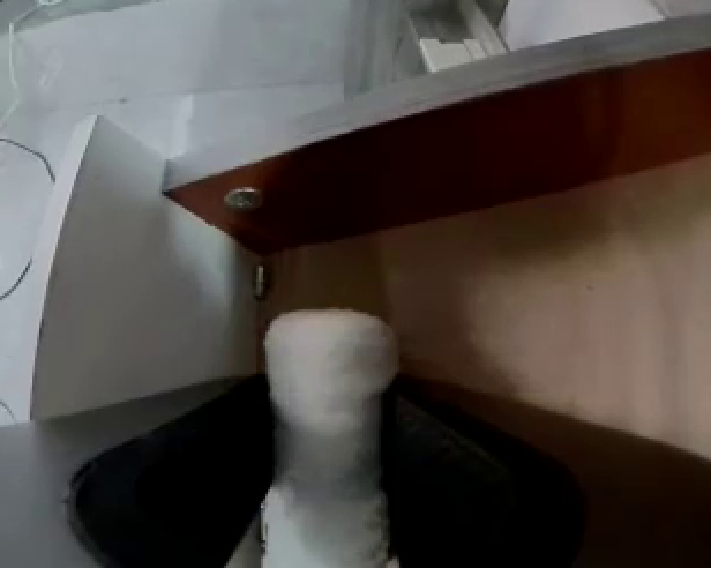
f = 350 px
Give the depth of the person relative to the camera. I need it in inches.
no person visible
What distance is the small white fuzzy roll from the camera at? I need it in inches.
4
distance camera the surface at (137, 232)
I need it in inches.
3
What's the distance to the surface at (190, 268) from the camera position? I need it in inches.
4
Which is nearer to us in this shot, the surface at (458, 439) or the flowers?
not in this picture
